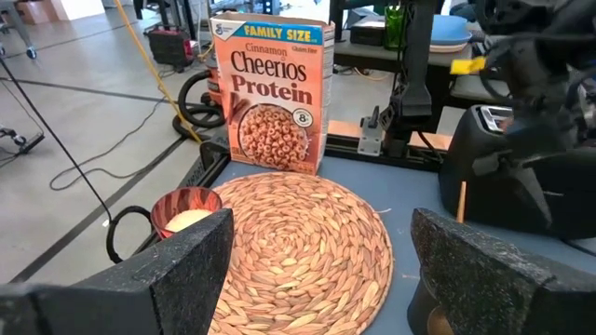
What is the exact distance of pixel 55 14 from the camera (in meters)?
4.729

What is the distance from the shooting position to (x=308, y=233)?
0.506 meters

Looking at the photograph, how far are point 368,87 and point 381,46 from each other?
2.299 m

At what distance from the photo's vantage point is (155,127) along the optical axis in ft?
8.006

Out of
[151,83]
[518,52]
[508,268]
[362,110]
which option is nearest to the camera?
[508,268]

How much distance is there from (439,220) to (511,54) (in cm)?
31.6

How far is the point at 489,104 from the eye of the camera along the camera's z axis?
2.716ft

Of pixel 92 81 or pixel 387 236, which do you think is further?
pixel 92 81

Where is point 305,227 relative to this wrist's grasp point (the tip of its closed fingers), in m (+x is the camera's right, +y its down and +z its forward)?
(-0.001, 0.079, 0.406)

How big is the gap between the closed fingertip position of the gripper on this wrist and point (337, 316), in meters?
0.332

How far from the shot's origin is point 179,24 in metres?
3.492

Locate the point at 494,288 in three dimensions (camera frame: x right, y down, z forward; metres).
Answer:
(0.045, 0.027, 0.068)

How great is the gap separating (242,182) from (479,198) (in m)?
0.431

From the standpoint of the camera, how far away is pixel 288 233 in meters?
0.506

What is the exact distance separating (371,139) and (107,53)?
4461 millimetres

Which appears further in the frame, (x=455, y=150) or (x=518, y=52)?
(x=455, y=150)

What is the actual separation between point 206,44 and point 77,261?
2916 millimetres

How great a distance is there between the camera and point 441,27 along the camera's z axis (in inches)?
35.85

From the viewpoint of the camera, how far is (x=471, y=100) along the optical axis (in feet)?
2.774

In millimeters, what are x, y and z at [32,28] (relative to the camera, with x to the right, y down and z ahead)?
(-4144, -2194, 4606)

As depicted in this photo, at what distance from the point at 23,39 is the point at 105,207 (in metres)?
3.508

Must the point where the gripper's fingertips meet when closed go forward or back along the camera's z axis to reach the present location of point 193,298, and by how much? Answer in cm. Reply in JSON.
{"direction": "back", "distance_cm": 3.5}

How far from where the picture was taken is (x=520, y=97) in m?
0.312

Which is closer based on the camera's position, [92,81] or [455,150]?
[455,150]

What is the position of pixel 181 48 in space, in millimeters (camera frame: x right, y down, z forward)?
(-1338, -1363, 3353)

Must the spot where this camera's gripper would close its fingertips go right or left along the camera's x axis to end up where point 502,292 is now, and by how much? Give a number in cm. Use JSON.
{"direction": "right", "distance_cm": 3.5}

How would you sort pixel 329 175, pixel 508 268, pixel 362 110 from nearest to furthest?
pixel 508 268 → pixel 329 175 → pixel 362 110
